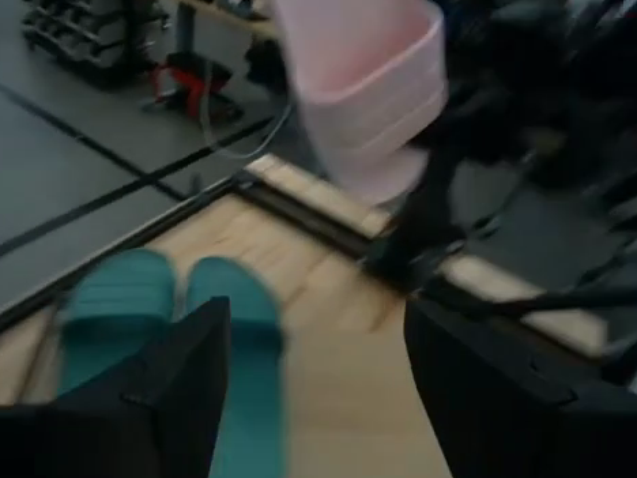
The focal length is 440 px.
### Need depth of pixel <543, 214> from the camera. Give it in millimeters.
About 2765 millimeters

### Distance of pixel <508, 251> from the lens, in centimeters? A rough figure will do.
About 237 centimeters

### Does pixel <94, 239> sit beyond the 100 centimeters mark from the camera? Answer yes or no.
Yes

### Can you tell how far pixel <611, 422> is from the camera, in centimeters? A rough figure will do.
About 5 centimeters

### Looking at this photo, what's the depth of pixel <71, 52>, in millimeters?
About 2959 millimeters

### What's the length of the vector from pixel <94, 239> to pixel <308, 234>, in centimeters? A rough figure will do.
About 137 centimeters

